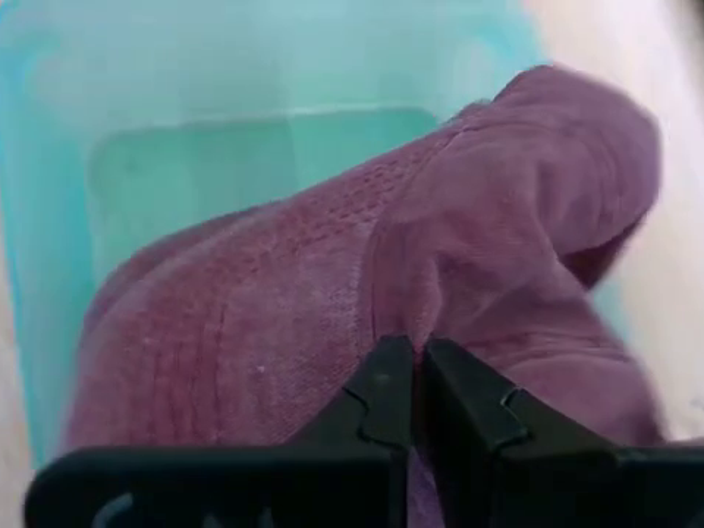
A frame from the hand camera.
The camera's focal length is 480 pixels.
From the viewpoint of this photo, the spot at <495, 232> is 117 millimeters away.
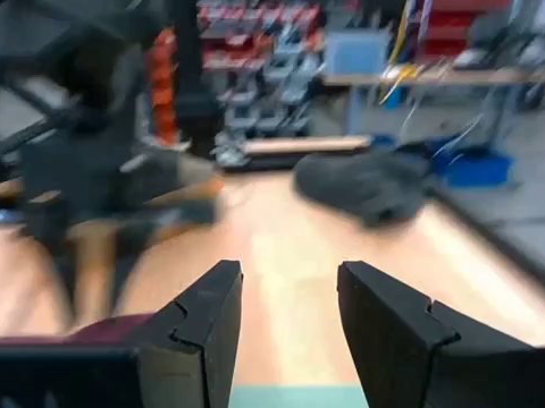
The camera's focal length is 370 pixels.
From the viewpoint of this photo, the spot at <378, 122> is 3691 millimeters away.
